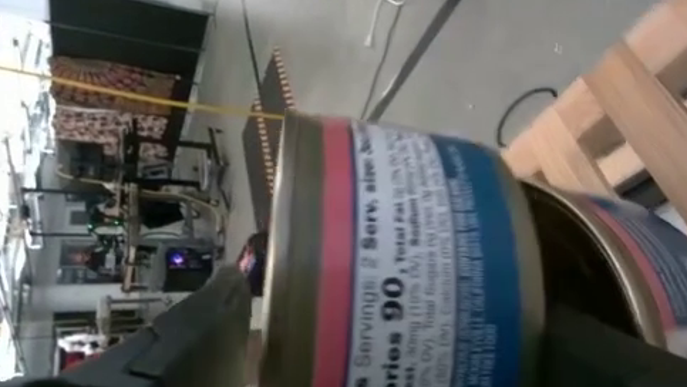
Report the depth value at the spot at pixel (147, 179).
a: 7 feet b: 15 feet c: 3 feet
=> b: 15 feet
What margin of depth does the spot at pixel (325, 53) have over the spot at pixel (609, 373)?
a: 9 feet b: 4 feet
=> a: 9 feet
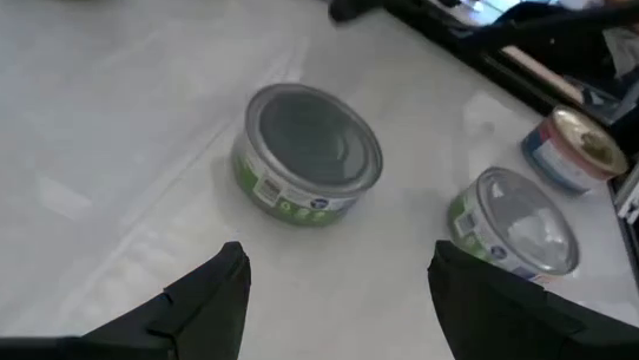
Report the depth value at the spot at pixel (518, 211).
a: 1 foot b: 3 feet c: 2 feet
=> a: 1 foot
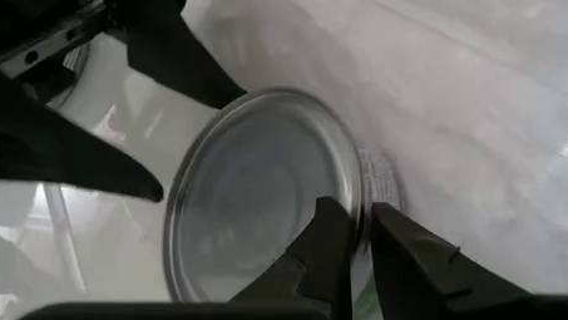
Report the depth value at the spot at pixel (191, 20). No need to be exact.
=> 1 foot
